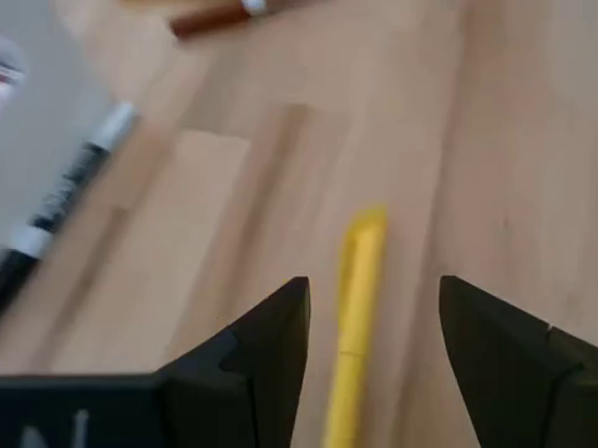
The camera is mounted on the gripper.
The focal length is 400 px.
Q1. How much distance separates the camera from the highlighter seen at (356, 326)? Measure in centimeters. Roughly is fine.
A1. 15 cm.

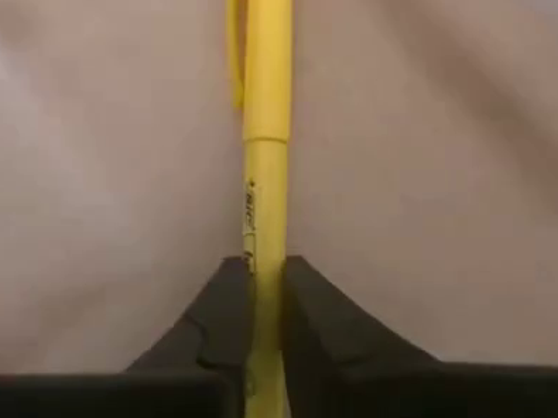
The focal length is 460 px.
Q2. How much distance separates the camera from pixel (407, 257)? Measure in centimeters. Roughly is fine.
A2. 12 cm.

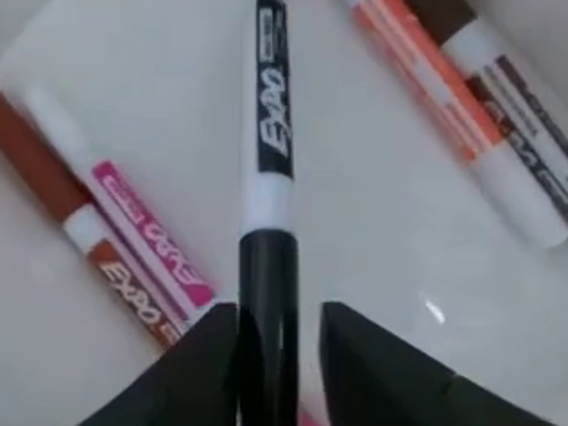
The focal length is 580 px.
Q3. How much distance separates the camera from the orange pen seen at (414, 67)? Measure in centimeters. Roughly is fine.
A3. 15 cm.

